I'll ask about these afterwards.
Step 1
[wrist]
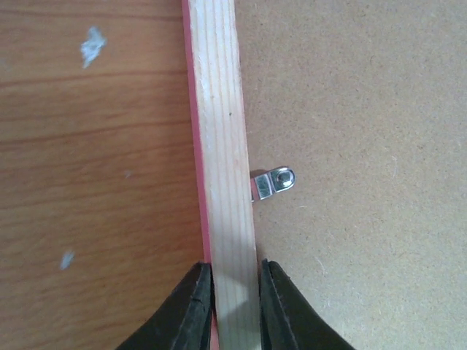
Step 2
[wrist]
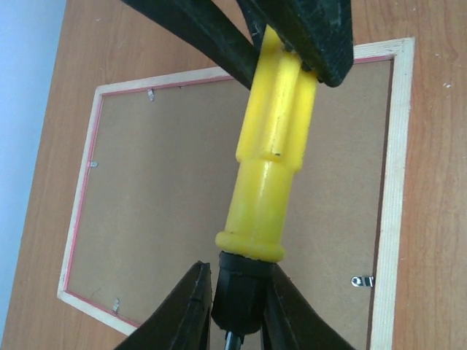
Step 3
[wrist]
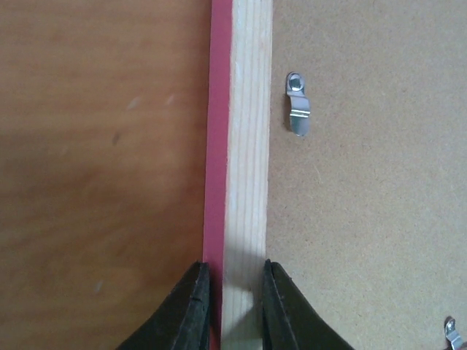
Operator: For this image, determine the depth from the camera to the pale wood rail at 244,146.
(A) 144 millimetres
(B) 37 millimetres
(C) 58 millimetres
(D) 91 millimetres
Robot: (D)
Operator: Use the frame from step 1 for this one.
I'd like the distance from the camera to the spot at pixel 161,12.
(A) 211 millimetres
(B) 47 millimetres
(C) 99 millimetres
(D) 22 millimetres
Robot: (C)
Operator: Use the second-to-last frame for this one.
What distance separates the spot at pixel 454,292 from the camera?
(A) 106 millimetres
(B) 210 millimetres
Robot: (B)
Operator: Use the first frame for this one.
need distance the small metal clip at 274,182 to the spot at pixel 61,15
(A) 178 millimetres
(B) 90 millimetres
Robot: (B)
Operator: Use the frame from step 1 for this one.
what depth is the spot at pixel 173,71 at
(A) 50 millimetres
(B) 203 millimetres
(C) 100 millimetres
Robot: (C)
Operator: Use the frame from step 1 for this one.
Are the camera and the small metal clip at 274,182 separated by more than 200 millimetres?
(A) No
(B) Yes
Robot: (A)
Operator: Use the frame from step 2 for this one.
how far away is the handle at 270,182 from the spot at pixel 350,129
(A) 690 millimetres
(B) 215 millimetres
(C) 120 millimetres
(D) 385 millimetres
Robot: (B)
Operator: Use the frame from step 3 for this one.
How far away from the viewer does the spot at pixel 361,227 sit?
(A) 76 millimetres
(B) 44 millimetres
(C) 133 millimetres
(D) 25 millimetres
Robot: (C)
